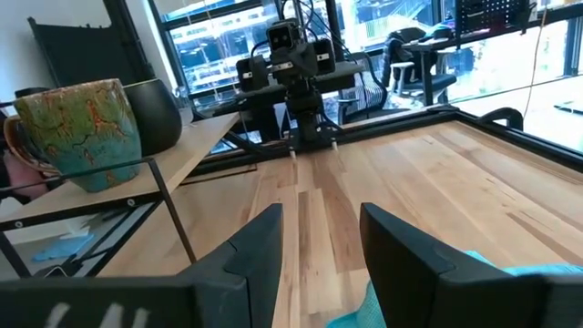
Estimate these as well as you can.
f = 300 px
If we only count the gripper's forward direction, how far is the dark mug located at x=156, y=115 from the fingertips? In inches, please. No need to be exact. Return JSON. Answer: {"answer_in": 13}
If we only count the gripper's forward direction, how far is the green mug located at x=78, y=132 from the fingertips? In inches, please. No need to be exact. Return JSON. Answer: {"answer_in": 8}
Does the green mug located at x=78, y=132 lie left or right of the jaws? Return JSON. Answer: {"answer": "left"}
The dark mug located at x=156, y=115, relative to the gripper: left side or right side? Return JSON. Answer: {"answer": "left"}
